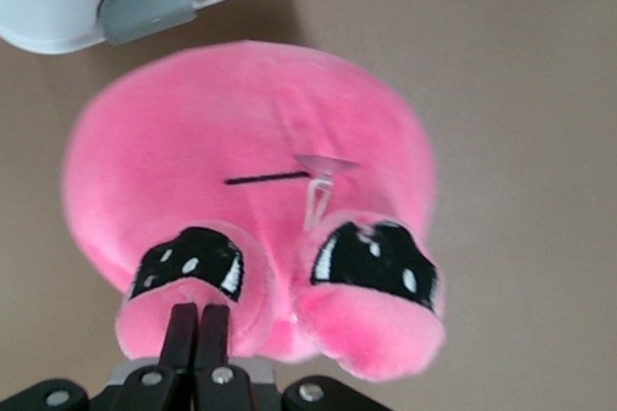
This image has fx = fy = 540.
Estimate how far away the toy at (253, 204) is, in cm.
22.5
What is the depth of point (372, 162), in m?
0.214
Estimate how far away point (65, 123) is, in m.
0.550
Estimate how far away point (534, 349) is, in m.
0.547
